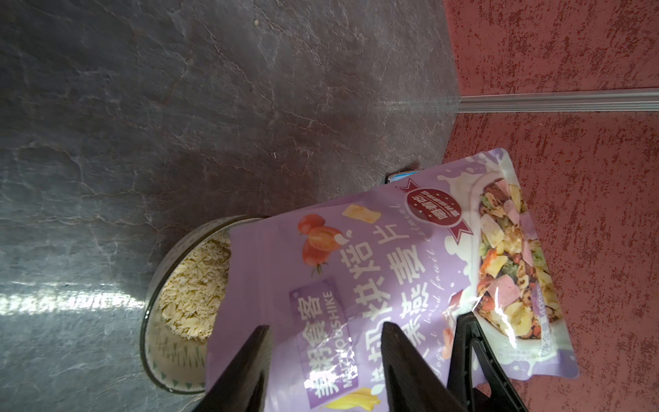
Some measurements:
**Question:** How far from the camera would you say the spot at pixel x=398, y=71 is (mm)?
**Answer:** About 380 mm

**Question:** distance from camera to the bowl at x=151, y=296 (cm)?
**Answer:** About 11.8 cm

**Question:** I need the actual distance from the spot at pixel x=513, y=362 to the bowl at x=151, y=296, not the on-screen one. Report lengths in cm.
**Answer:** About 25.5 cm

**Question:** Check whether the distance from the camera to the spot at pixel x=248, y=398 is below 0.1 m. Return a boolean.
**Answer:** True

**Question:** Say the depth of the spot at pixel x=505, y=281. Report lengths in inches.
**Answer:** About 6.6 in

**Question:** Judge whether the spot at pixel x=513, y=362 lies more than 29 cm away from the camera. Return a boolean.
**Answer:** False

